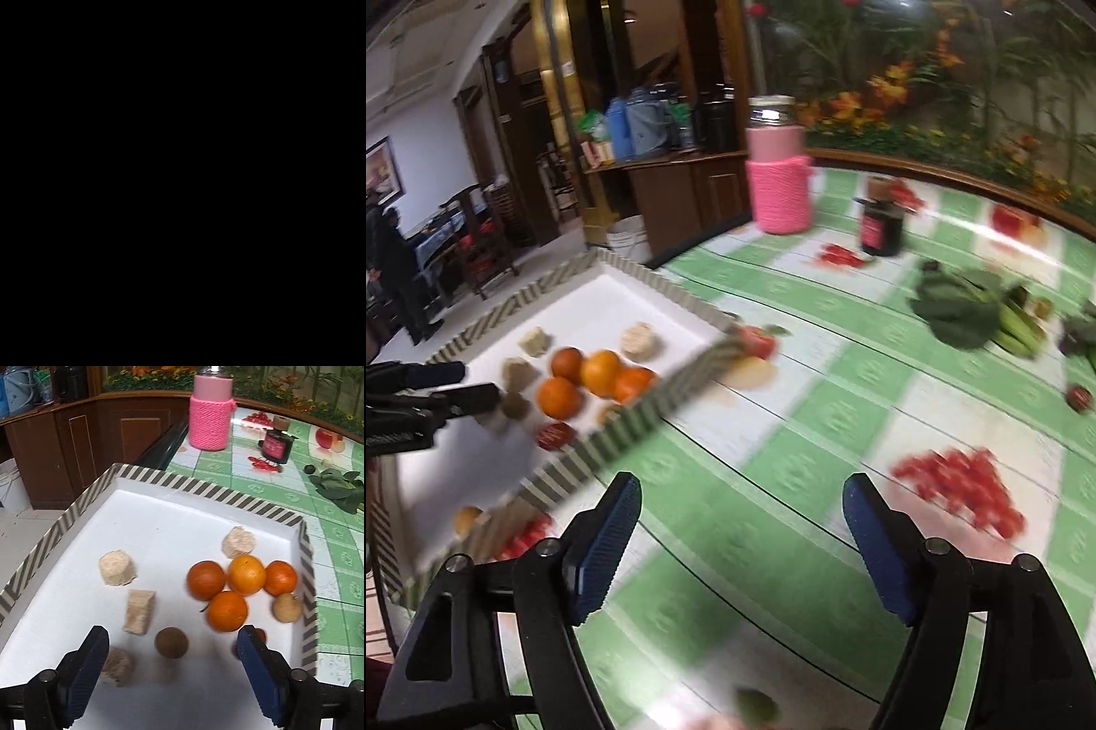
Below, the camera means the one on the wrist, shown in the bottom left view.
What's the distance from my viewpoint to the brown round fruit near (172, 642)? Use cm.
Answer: Close to 14.3 cm.
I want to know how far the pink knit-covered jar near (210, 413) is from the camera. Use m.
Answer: Somewhere near 0.351 m.
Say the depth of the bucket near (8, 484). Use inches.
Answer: That's 49.6 in.
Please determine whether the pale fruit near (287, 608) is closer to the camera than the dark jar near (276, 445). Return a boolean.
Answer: True
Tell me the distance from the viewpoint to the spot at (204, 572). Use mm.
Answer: That's 170 mm.
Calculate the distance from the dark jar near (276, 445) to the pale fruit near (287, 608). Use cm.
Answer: Straight line: 33.7 cm.
